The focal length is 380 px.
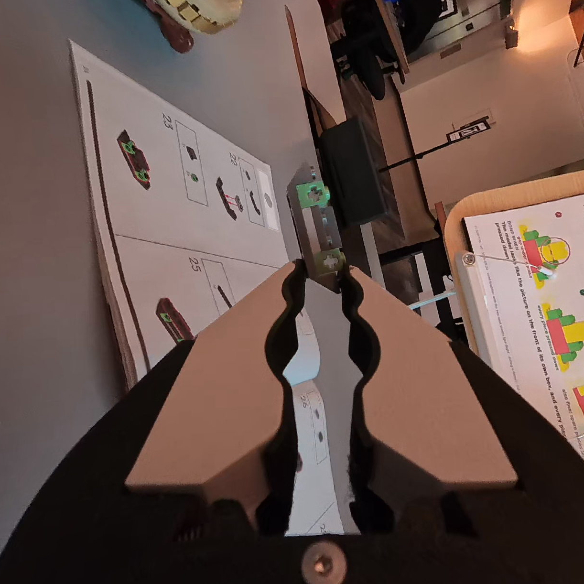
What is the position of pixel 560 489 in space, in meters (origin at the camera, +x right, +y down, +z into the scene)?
(0.044, 0.032, 0.058)

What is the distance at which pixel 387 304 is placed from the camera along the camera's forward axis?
0.106 meters

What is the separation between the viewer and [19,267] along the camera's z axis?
0.157 m

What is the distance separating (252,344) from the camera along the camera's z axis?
0.310 ft

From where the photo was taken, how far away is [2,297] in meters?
0.149

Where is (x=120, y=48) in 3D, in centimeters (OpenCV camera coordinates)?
(-9.6, -14.0, 23.6)

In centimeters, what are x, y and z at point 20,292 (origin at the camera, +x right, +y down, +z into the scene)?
(-9.9, 0.0, 15.5)

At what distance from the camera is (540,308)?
372mm

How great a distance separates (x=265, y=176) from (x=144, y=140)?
0.132 metres

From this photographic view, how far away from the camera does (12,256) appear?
0.513ft

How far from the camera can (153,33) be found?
0.872 ft

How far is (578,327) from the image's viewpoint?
363 millimetres

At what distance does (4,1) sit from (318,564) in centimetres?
24.2

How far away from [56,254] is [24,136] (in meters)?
0.051

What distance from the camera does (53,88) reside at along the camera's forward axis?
19.1cm

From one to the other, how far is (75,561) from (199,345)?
0.047m

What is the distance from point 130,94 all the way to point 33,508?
226mm
